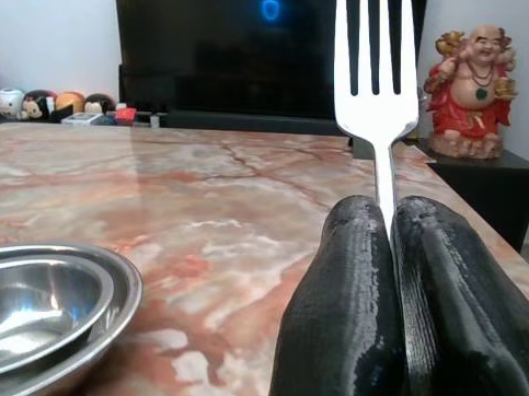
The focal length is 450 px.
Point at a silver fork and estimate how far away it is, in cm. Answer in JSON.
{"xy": [380, 117], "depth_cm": 11.7}
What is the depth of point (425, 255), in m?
0.073
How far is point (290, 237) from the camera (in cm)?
48.0
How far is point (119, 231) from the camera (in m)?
0.468
